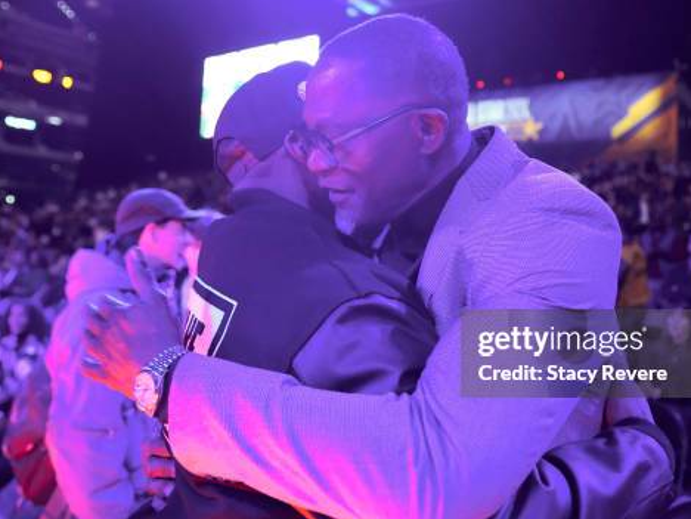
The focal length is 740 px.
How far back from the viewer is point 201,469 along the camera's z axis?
973 millimetres

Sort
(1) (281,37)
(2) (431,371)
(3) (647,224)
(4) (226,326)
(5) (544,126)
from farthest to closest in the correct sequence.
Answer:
(5) (544,126) > (1) (281,37) > (3) (647,224) > (4) (226,326) > (2) (431,371)

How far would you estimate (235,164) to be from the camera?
147 cm

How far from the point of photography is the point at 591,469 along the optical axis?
3.18ft

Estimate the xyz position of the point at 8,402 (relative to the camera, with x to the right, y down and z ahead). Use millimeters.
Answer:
(-1969, 837, 4431)

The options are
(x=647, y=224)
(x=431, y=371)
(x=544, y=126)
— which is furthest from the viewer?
(x=544, y=126)

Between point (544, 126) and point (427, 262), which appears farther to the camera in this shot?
point (544, 126)

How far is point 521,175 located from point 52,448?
1919mm

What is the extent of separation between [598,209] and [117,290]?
1899 millimetres

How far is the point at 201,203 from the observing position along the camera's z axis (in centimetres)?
1434

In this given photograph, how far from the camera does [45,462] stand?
8.53 ft

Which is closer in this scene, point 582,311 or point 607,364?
point 582,311

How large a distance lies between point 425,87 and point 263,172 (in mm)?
302

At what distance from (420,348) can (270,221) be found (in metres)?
0.29

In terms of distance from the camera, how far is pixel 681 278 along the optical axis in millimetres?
6606

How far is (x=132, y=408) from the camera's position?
2.54 meters

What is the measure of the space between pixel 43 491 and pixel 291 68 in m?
1.95

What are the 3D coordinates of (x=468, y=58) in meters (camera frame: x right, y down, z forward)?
(2.58, -4.20, 15.33)

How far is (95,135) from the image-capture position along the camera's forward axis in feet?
59.2

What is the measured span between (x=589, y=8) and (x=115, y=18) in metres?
10.3

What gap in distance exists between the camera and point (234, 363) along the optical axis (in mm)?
975

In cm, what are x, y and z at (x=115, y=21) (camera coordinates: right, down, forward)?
(-519, -538, 1696)
